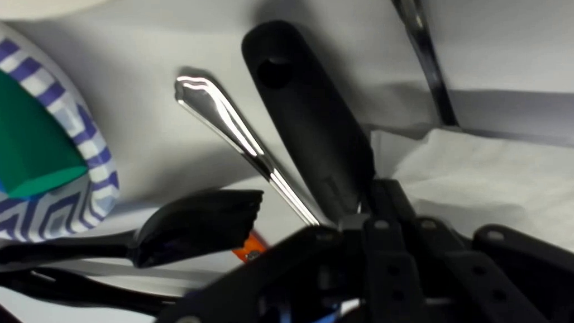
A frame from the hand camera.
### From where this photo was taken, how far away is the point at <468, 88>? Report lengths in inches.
roughly 6.2 inches

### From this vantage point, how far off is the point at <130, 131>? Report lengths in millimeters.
roughly 206 millimeters

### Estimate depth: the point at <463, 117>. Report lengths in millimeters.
roughly 166 millimeters

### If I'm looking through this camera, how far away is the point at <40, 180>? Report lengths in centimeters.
roughly 16.8 centimeters

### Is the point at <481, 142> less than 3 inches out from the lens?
no

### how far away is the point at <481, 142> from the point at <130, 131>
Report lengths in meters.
roughly 0.161 meters

